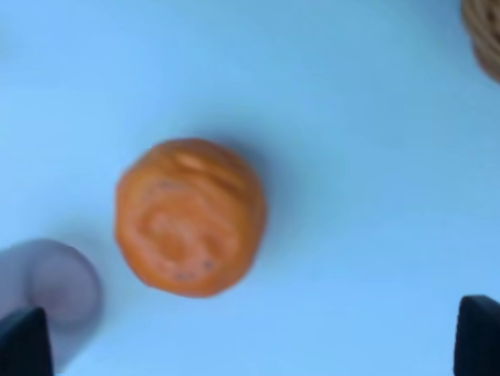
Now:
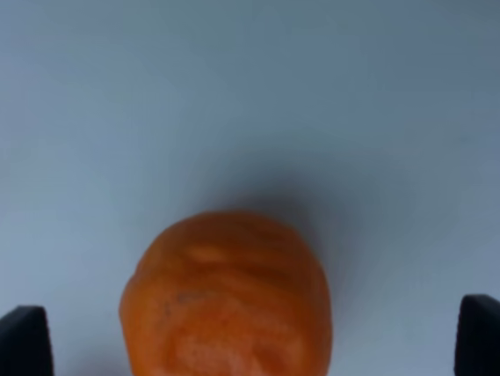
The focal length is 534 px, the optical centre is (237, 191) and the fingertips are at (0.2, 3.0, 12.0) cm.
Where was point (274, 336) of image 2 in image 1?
[220, 230]
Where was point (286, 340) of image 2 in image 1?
[227, 235]
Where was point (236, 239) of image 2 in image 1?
[214, 159]
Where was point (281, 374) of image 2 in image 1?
[218, 257]
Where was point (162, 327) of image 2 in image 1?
[144, 201]
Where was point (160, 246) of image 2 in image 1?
[158, 149]
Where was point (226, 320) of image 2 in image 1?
[191, 209]
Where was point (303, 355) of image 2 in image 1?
[236, 250]
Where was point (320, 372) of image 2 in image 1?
[244, 267]
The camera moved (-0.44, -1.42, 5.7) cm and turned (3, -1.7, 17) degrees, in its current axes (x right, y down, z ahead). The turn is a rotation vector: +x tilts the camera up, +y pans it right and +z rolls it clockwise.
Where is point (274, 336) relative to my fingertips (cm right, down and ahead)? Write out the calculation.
In image 1: (220, 230)
Lens distortion: small
Corrected for the turn = (220, 230) rotated by (-3, 1.7, -17) degrees = (252, 259)
Shift in y = 259 - 336 = -77 px
Pixels from centre = 259 - 191 = 68 px
Depth = (focal length * move down - pixels from centre * move ahead) / shift = (534 * (-1.42) - 68 * 5.7) / (-77) = (-758.28 - 387.6) / (-77) = -1145.88 / (-77) = 14.9 cm
Right of the camera = (x - centre x) * depth / focal length = (274 - 237) * 14.9 / 534 = 1.0 cm
Down from the camera = (y - centre y) * depth / focal length = (336 - 191) * 14.9 / 534 = 4.0 cm
From the fingertips = (right, down, depth) - fingertips = (1.0, 4.0, 14.9) - (0.2, 3.0, 12.0) = (0.8, 1.0, 2.9) cm
Is that point where the fingertips would close? no
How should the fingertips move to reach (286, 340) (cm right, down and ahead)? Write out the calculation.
In image 1: (227, 235)
Lens distortion: small
Corrected for the turn = (227, 235) rotated by (-3, 1.7, -17) degrees = (260, 262)
Shift in y = 262 - 340 = -78 px
Pixels from centre = 262 - 191 = 71 px
Depth = (focal length * move down - pixels from centre * move ahead) / shift = (534 * (-1.42) - 71 * 5.7) / (-78) = (-758.28 - 404.7) / (-78) = -1162.98 / (-78) = 14.9 cm
Right of the camera = (x - centre x) * depth / focal length = (286 - 237) * 14.9 / 534 = 1.4 cm
Down from the camera = (y - centre y) * depth / focal length = (340 - 191) * 14.9 / 534 = 4.2 cm
From the fingertips = (right, down, depth) - fingertips = (1.4, 4.2, 14.9) - (0.2, 3.0, 12.0) = (1.2, 1.2, 2.9) cm
Is that point where the fingertips would close? no
